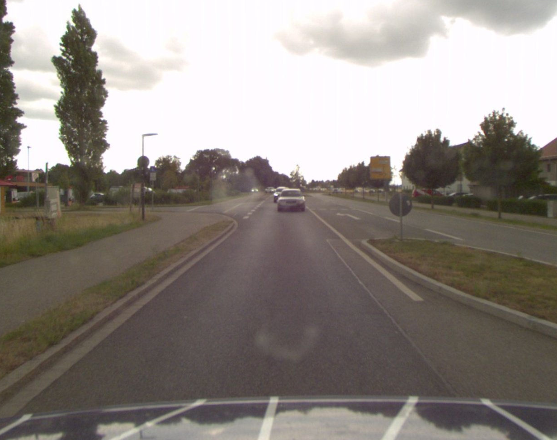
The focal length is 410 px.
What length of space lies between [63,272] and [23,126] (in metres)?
29.2

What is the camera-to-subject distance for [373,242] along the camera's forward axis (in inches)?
478

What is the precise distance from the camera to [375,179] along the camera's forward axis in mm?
59806

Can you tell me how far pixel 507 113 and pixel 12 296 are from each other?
89.0 ft

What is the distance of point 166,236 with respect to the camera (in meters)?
14.2

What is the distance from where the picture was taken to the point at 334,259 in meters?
9.57

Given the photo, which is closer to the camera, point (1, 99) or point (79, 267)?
point (79, 267)

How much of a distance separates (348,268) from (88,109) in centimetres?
2693

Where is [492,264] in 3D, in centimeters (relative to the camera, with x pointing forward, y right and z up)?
(838, 428, -87)

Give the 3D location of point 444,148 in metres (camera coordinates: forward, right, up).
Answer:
(36.14, 14.60, 6.41)

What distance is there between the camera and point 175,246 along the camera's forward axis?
11.7 meters

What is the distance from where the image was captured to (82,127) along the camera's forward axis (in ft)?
96.1

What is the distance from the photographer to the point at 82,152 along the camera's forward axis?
29.2 m

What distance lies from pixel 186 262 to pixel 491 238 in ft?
32.3

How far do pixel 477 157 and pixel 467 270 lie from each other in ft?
63.0

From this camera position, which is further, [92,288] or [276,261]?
[276,261]

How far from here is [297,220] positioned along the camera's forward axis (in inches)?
810

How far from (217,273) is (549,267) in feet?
22.5

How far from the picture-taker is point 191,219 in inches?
854

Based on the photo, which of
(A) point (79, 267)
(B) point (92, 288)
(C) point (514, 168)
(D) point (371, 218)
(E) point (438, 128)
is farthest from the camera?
(E) point (438, 128)

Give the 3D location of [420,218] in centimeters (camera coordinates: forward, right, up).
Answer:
(2192, 746, 12)

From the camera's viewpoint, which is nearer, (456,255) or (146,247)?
(456,255)

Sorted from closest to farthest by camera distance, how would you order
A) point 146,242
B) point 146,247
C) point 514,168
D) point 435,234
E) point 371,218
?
point 146,247 → point 146,242 → point 435,234 → point 371,218 → point 514,168
